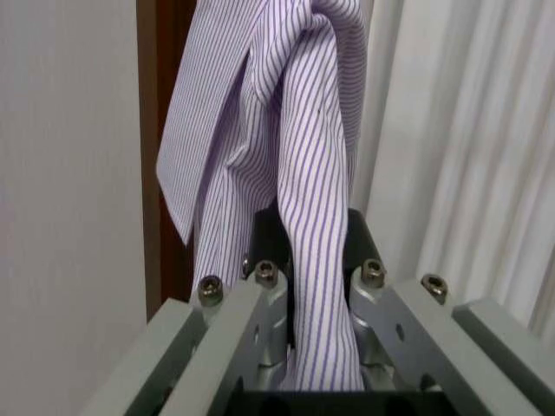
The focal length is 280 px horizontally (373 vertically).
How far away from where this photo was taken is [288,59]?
11.6 cm
